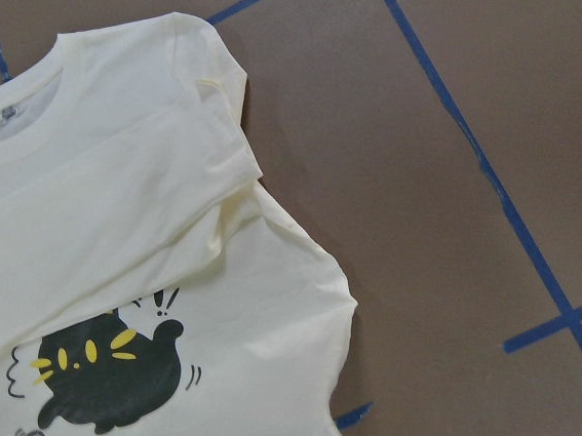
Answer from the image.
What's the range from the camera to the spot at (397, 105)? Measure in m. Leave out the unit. 0.435
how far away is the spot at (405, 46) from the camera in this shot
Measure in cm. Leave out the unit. 44.3
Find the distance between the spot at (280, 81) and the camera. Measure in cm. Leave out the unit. 46.1
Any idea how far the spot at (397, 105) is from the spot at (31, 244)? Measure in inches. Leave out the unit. 15.1
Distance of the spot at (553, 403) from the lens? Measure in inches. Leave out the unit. 14.7
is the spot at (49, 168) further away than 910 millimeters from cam No.
